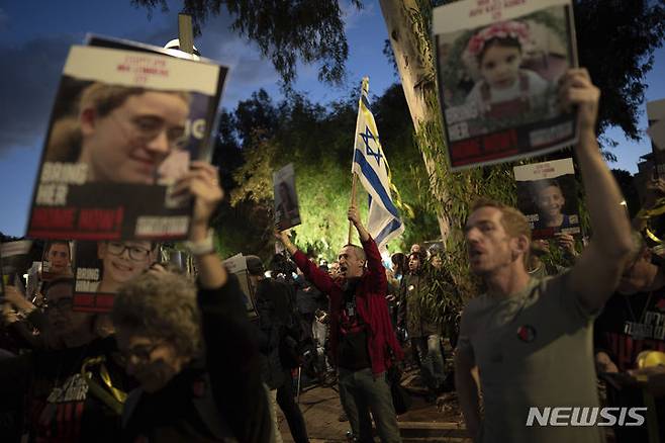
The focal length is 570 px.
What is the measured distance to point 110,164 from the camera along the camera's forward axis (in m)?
2.14

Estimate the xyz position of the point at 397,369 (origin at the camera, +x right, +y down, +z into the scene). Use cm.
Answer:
(69, 156, 601)

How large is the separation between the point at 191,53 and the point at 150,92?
3678mm

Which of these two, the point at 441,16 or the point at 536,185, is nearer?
the point at 441,16

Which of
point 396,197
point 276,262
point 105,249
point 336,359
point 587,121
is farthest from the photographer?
point 276,262

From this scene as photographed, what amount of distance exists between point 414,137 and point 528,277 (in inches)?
164

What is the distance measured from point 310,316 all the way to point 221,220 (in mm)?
31087

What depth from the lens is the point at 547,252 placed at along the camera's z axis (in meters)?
5.82

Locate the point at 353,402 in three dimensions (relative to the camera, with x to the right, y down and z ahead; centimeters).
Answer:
(20, 176, 557)

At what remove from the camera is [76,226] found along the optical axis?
6.91 feet

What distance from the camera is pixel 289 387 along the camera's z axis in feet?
20.3

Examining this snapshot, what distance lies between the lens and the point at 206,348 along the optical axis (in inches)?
79.4

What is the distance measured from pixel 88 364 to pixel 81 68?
1495 millimetres

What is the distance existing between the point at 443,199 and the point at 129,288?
4.65 meters

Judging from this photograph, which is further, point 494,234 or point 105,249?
point 105,249

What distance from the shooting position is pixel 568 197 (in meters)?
5.59

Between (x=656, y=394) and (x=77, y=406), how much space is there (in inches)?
110

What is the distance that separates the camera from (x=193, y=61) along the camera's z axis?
87.2 inches

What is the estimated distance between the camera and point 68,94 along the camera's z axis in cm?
216

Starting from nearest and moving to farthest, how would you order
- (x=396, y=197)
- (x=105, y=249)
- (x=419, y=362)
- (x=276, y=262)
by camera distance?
(x=105, y=249) < (x=396, y=197) < (x=419, y=362) < (x=276, y=262)

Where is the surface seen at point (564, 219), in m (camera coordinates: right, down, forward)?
(2.24, -0.01, 5.52)

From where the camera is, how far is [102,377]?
2828 millimetres

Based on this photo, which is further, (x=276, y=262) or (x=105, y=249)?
(x=276, y=262)
